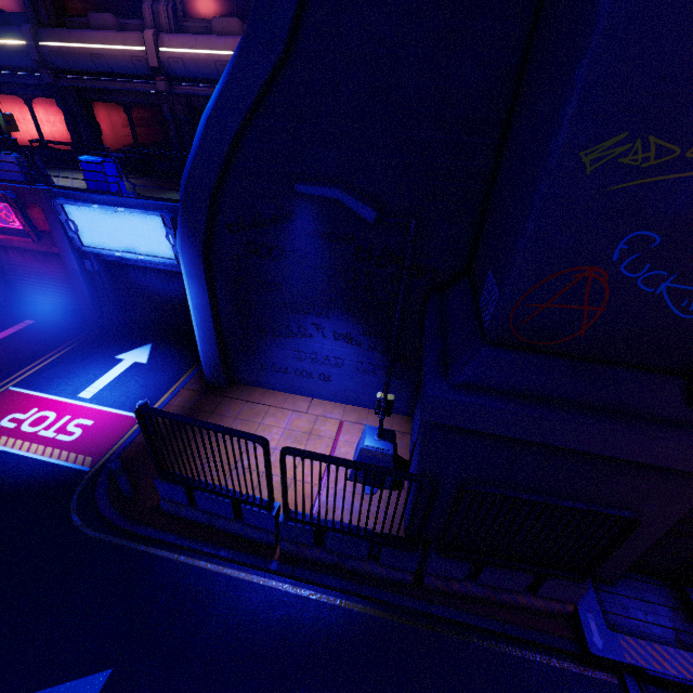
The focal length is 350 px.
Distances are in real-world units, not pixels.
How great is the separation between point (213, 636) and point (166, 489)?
102 inches

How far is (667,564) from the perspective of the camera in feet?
21.1

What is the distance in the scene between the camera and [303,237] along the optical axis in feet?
25.3

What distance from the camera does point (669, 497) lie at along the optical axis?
5.11 m

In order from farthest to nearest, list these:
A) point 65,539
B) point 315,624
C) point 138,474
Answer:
point 138,474
point 65,539
point 315,624

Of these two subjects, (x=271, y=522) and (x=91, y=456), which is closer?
(x=271, y=522)

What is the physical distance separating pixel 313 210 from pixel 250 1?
10513 mm

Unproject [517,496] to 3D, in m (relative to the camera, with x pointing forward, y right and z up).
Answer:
(4.77, 2.35, -2.06)

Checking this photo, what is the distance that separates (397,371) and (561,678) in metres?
6.21

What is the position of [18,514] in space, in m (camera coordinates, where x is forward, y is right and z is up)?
(7.12, -6.73, -3.46)

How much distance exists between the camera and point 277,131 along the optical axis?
6676 millimetres

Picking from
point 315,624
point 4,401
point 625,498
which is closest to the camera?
point 625,498

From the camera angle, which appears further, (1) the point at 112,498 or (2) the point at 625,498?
(1) the point at 112,498

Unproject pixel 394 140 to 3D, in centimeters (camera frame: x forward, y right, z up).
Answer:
(635, 88, 378)

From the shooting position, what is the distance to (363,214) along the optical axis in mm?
5180

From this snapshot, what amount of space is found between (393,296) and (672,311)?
15.9 ft

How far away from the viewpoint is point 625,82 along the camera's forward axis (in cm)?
318

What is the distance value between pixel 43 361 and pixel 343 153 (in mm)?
11560

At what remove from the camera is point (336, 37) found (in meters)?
5.74

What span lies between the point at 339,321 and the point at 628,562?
23.8 feet

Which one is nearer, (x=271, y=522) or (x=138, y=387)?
(x=271, y=522)

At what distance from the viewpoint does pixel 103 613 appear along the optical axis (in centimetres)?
585

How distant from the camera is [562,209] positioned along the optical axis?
3.82 metres
